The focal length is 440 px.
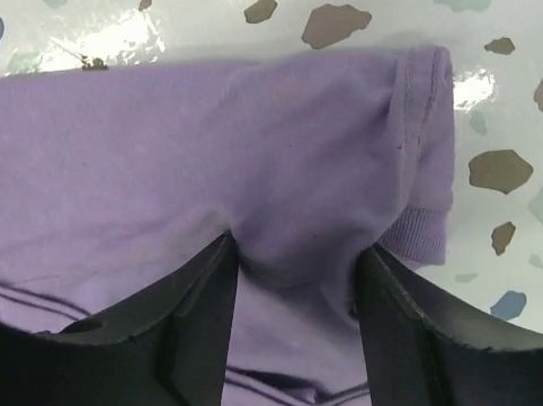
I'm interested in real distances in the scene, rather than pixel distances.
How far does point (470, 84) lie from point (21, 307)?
0.574 feet

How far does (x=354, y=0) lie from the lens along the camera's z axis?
0.127 metres

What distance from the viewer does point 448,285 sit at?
0.164m

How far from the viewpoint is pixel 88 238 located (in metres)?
0.157

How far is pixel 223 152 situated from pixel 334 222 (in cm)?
4.1

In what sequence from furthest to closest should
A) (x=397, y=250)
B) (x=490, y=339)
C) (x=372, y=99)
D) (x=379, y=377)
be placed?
(x=397, y=250) → (x=372, y=99) → (x=379, y=377) → (x=490, y=339)

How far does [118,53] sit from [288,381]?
13.0 centimetres

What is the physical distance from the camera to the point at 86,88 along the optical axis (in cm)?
14.1

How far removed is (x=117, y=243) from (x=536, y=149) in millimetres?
145

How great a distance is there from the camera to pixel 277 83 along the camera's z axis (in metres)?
0.132

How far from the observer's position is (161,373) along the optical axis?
71mm

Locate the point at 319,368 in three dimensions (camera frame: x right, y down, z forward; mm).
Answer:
(18, 61, 164)

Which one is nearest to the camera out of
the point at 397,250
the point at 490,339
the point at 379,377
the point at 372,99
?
the point at 490,339

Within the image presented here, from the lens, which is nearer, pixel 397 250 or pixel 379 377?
pixel 379 377

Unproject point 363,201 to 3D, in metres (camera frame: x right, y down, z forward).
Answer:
(0.029, 0.000, 0.136)

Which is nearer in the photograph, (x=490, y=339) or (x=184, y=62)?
(x=490, y=339)

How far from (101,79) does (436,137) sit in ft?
0.346

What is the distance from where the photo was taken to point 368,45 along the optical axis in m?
0.132

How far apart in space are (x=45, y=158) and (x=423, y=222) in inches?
4.98

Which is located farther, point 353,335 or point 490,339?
point 353,335

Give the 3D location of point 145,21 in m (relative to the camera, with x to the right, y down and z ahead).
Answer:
(-0.039, -0.056, 0.137)

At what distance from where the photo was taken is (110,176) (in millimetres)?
149

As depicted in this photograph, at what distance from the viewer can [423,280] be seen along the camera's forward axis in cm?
9.9
